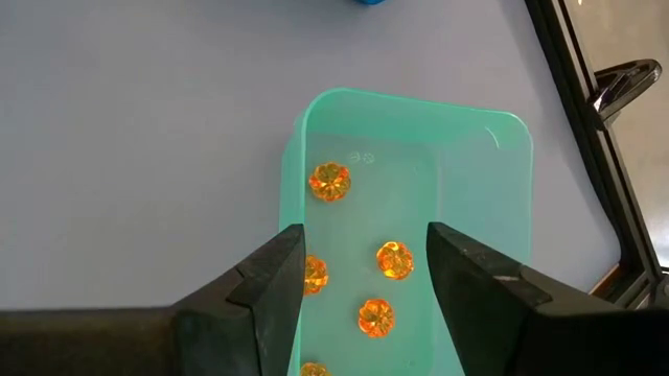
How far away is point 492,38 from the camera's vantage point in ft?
0.826

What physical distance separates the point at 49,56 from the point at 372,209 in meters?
0.181

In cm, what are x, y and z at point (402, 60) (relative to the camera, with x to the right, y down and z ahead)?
(4.6, -8.4, 22.3)

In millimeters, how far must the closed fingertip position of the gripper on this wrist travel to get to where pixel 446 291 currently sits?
29

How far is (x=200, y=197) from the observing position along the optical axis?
0.582 feet

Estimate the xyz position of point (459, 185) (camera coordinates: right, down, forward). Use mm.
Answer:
(81, -2, 217)

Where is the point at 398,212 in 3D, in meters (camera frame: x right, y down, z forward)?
(0.042, 0.016, 0.218)

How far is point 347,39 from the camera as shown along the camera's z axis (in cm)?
20.9

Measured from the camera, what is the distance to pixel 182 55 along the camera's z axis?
0.176 metres

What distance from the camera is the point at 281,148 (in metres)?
0.194

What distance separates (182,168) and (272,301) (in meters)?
0.129

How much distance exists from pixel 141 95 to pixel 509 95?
247mm

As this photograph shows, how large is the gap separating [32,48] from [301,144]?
134 mm

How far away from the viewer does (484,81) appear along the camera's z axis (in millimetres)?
248

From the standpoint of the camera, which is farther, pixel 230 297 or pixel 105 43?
pixel 105 43

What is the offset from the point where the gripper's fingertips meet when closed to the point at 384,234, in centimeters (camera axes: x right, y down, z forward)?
(2.1, 1.1, 10.4)

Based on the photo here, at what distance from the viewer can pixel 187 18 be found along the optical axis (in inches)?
6.97

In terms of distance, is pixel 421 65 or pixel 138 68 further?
pixel 421 65

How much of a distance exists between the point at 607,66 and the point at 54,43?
385mm

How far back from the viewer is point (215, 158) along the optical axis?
0.181 m

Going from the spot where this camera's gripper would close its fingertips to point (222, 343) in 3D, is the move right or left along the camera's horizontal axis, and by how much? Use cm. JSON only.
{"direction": "left", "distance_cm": 2.6}

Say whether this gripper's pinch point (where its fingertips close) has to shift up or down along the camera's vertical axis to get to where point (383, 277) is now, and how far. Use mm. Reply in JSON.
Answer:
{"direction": "down", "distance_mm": 38}

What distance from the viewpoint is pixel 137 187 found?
0.548 feet

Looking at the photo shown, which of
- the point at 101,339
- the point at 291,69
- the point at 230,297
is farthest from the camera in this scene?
the point at 291,69

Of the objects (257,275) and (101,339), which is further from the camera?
(257,275)

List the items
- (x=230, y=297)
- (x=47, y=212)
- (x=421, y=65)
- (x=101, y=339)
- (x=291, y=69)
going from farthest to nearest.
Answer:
(x=421, y=65), (x=291, y=69), (x=47, y=212), (x=230, y=297), (x=101, y=339)

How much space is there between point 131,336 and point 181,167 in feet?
0.503
